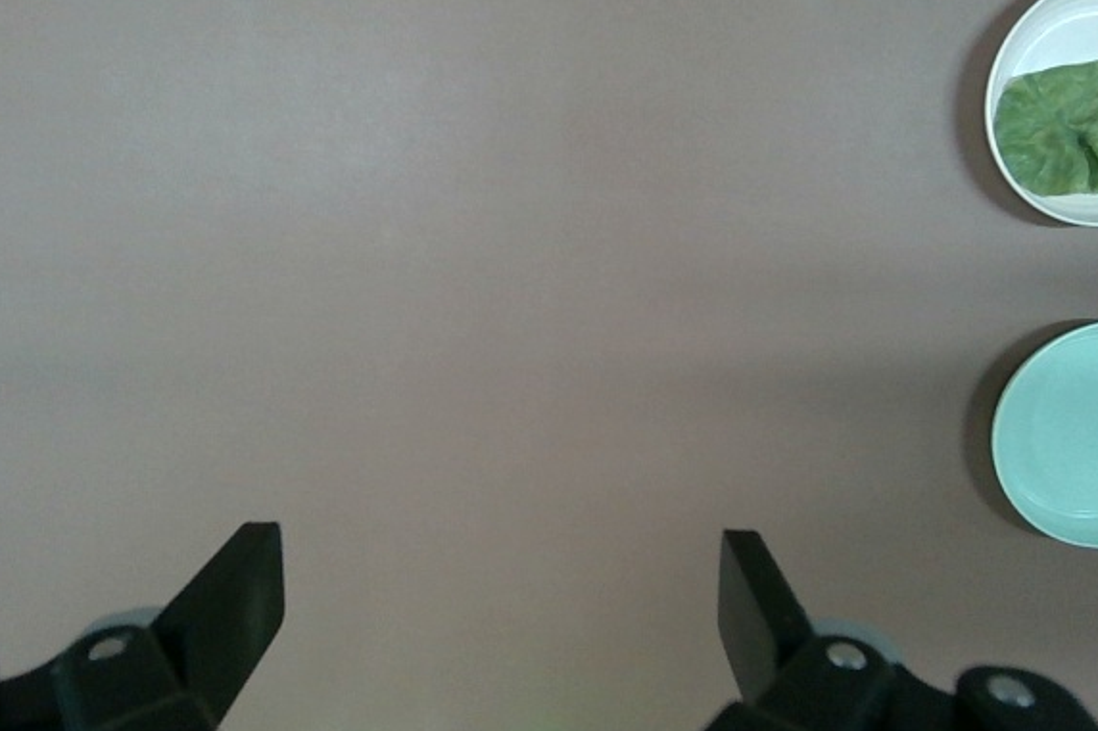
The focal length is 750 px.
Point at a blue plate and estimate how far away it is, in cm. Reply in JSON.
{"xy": [1074, 434], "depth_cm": 63.5}
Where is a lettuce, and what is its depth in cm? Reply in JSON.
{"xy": [1066, 117], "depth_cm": 59.2}
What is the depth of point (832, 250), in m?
0.626
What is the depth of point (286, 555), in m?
0.674
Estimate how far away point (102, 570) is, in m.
0.681
